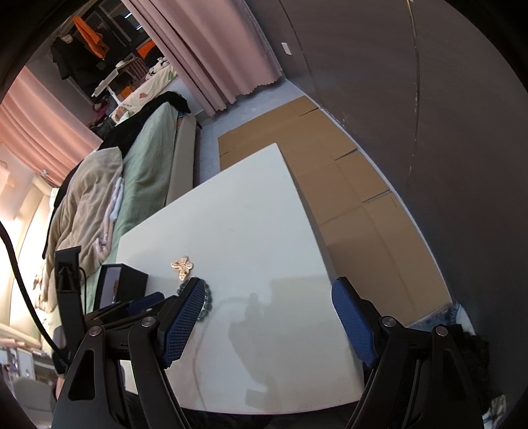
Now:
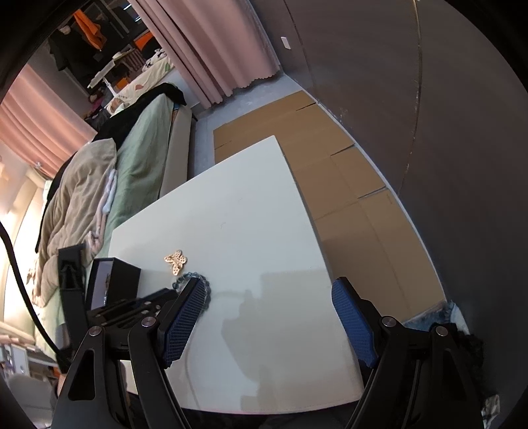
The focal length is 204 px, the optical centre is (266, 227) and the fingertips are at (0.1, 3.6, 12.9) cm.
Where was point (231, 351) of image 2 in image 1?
[238, 354]
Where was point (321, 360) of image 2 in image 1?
[324, 362]
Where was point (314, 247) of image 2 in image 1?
[317, 252]
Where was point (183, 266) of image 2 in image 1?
[189, 271]
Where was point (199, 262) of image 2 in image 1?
[205, 268]
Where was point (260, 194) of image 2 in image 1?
[264, 201]
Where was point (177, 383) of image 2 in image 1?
[183, 385]
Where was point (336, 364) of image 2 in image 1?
[339, 366]
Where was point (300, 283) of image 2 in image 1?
[303, 287]
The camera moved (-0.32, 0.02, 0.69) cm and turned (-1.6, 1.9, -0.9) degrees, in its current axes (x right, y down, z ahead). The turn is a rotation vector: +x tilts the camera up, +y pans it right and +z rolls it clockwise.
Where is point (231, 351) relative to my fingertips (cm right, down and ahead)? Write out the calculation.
Same point in image 1: (238, 354)
Lens distortion: too large to triangulate
Depth ≈ 18.8 cm
Right of the camera ≈ -3.8 cm
Down from the camera ≈ 13.5 cm
Offset = (right, down, depth) - fingertips = (-3.8, 13.5, 18.8) - (0.1, 3.6, 12.9) = (-3.9, 9.9, 5.9) cm
Is that point where the fingertips would close? no
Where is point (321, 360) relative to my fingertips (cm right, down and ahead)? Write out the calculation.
Same point in image 1: (324, 362)
Lens distortion: too large to triangulate
Depth ≈ 15.2 cm
Right of the camera ≈ 4.9 cm
Down from the camera ≈ 12.2 cm
Offset = (right, down, depth) - fingertips = (4.9, 12.2, 15.2) - (0.1, 3.6, 12.9) = (4.8, 8.6, 2.3) cm
Is that point where the fingertips would close? no
